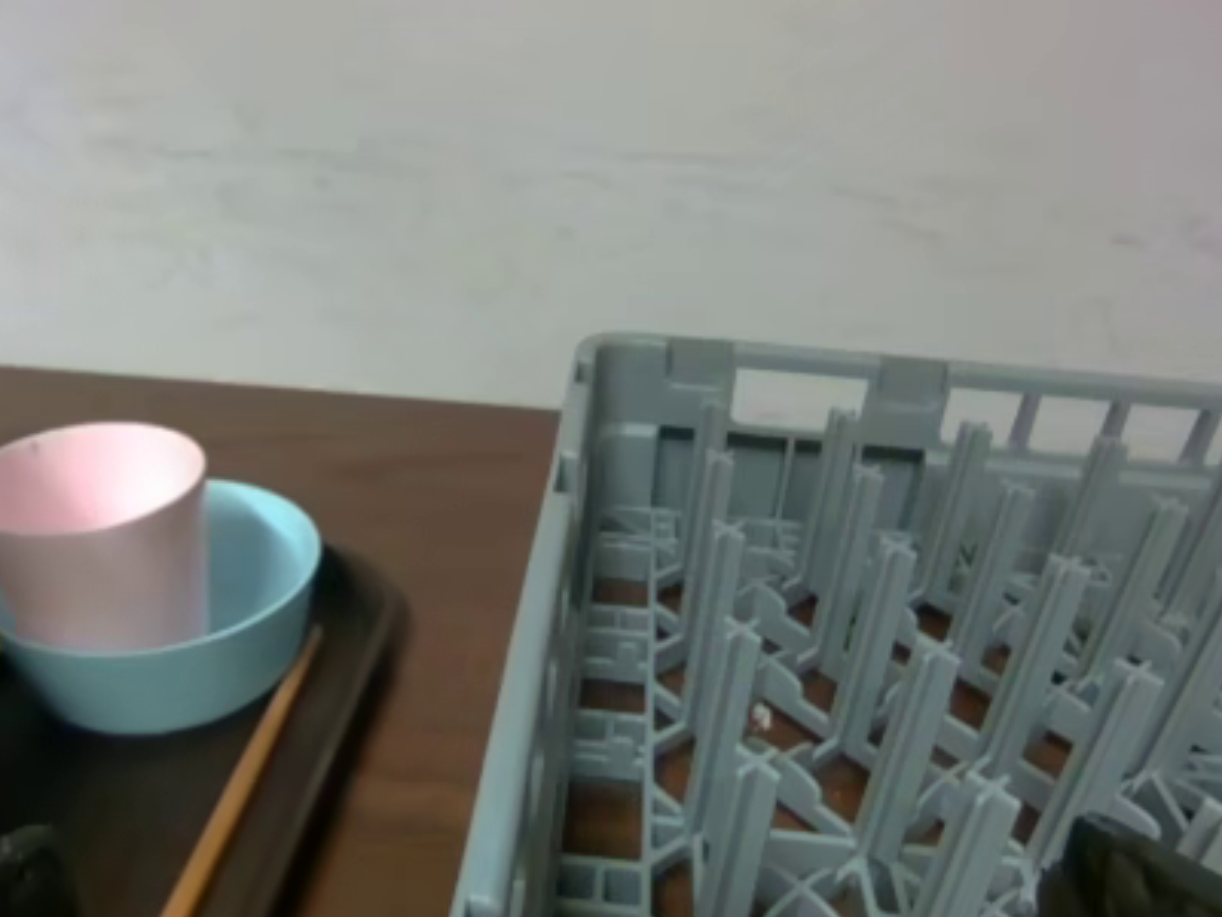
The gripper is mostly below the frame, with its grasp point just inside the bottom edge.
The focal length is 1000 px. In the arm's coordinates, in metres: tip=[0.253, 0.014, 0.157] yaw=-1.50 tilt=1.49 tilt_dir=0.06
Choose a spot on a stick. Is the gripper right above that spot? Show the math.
Stick: pixel (181, 903)
Spot straight below the gripper: below the image
Gap right in the image ≈ -0.099 m
Gap up in the image ≈ 0.131 m
Image right, in the arm's axes = (cos(yaw), sin(yaw)) = (cos(-1.50), sin(-1.50)) = (0.071, -0.997)
Image up, in the arm's axes = (-sin(yaw), cos(yaw)) = (0.997, 0.071)
Move = gap right · image right + gap up · image up = -0.099 · (0.071, -0.997) + 0.131 · (0.997, 0.071) = (0.124, 0.108) m
Target = tip + move = (0.253, 0.014) + (0.124, 0.108) = (0.377, 0.122) m
Length of the move = √(0.124² + 0.108²) = 0.164 m
Lined up (within 0.02 m)? 0.164 ≥ 0.02, so no
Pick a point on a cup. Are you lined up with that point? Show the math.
Cup: pixel (87, 536)
Spot straight below the gripper: below the image
Gap right in the image ≈ -0.135 m
Gap up in the image ≈ 0.193 m
Image right, in the arm's axes = (cos(yaw), sin(yaw)) = (cos(-1.50), sin(-1.50)) = (0.071, -0.997)
Image up, in the arm's axes = (-sin(yaw), cos(yaw)) = (0.997, 0.071)
Move = gap right · image right + gap up · image up = -0.135 · (0.071, -0.997) + 0.193 · (0.997, 0.071) = (0.183, 0.148) m
Target = tip + move = (0.253, 0.014) + (0.183, 0.148) = (0.436, 0.162) m
Length of the move = √(0.183² + 0.148²) = 0.235 m
Lined up (within 0.02 m)? 0.235 ≥ 0.02, so no
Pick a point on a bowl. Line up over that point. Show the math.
Bowl: pixel (163, 689)
Spot straight below the gripper: below the image
Gap right in the image ≈ -0.122 m
Gap up in the image ≈ 0.196 m
Image right, in the arm's axes = (cos(yaw), sin(yaw)) = (cos(-1.50), sin(-1.50)) = (0.071, -0.997)
Image up, in the arm's axes = (-sin(yaw), cos(yaw)) = (0.997, 0.071)
Move = gap right · image right + gap up · image up = -0.122 · (0.071, -0.997) + 0.196 · (0.997, 0.071) = (0.187, 0.136) m
Target = tip + move = (0.253, 0.014) + (0.187, 0.136) = (0.440, 0.150) m
Length of the move = √(0.187² + 0.136²) = 0.231 m
Already lined up (within 0.02 m)? 0.231 ≥ 0.02, so no
